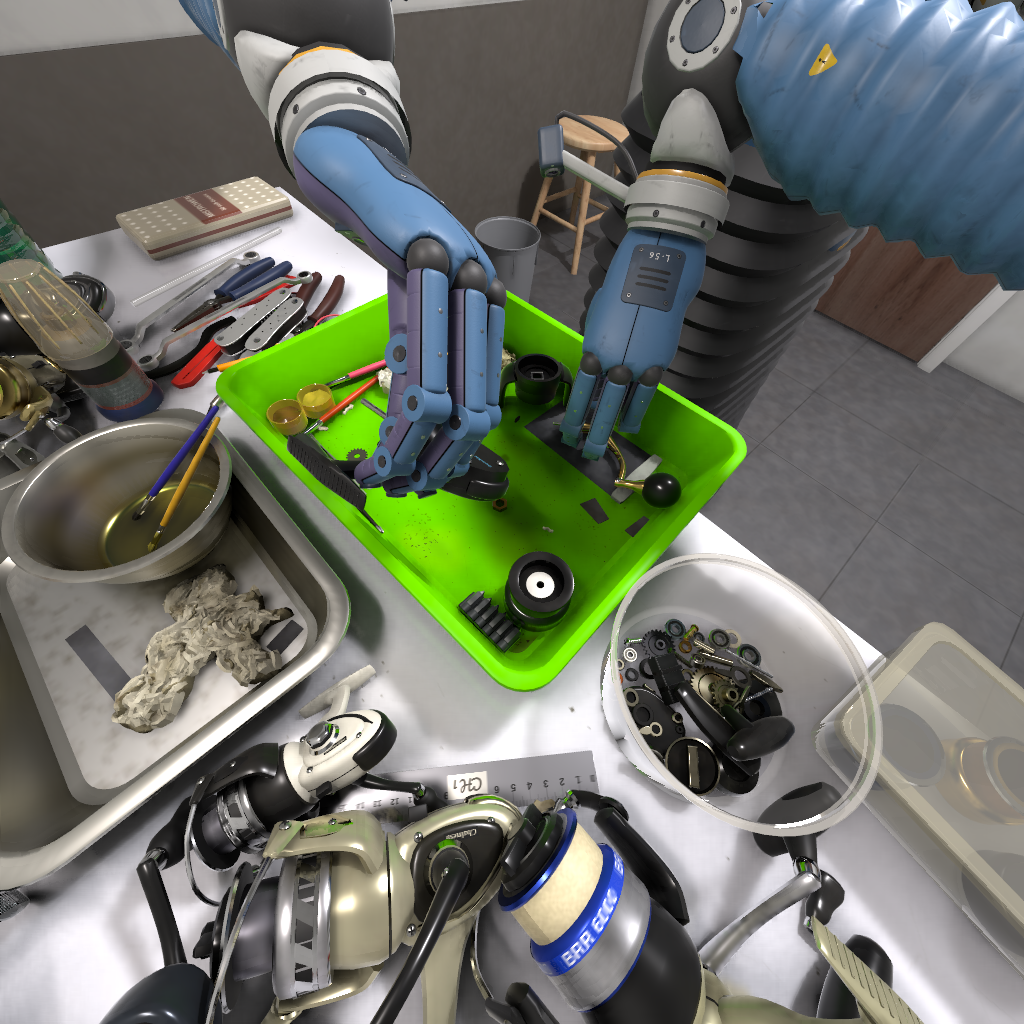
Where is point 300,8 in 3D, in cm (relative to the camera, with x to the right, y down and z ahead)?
(-9.5, -22.7, 19.8)

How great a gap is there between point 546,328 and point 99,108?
4.661 feet

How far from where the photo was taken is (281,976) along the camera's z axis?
17.5 cm

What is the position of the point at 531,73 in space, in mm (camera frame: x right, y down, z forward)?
(76, -1701, 1702)

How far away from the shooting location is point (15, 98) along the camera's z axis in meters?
0.959

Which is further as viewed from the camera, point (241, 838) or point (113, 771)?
point (113, 771)

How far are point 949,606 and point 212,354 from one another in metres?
1.712

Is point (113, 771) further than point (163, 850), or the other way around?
point (113, 771)

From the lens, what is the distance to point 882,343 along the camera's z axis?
180.4 cm

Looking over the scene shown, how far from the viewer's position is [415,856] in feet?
0.687

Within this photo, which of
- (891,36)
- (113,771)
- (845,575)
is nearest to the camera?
(891,36)

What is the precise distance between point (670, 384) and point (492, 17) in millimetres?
1671

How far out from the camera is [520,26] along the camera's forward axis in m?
1.564

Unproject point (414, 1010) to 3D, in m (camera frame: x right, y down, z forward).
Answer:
(-0.048, 0.243, 0.214)

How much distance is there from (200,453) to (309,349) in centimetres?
14.2

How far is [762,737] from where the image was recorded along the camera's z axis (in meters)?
0.257

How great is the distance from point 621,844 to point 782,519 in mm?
1323

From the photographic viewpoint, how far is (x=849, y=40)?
20.2 cm

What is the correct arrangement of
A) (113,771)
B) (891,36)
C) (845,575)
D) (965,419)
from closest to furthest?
(891,36) → (113,771) → (845,575) → (965,419)

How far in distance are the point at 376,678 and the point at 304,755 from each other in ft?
0.226

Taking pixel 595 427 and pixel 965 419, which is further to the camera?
pixel 965 419

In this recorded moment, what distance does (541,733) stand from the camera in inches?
11.13

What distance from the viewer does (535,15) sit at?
1574 mm
